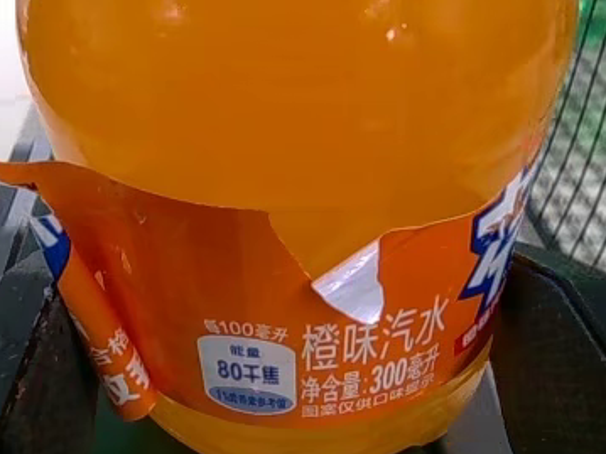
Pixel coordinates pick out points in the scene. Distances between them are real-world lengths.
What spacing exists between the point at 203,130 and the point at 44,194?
0.068 feet

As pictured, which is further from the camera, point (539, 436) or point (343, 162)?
point (539, 436)

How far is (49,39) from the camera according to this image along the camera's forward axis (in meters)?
0.062

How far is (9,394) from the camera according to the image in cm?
6.1

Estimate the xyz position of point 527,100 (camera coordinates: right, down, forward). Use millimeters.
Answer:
(22, -12, 67)

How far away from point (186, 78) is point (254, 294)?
2.3 centimetres

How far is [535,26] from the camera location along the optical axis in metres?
0.066

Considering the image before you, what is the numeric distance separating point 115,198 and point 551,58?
4.6 cm

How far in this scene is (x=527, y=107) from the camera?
0.067 metres

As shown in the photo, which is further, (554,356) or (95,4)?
(554,356)

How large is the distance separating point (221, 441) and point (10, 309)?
0.032 metres

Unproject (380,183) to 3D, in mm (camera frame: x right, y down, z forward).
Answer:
(7, -4, 62)

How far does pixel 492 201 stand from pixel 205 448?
49mm

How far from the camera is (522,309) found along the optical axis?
0.088 meters

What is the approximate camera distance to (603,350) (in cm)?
7.2

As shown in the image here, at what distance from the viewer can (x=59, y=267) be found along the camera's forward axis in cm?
7.0

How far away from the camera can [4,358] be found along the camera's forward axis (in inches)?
2.56

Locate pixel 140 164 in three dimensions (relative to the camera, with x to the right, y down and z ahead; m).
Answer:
(-0.015, -0.006, 0.062)

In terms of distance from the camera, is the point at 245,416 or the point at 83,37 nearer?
the point at 83,37

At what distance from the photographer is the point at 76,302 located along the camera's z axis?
2.81 inches
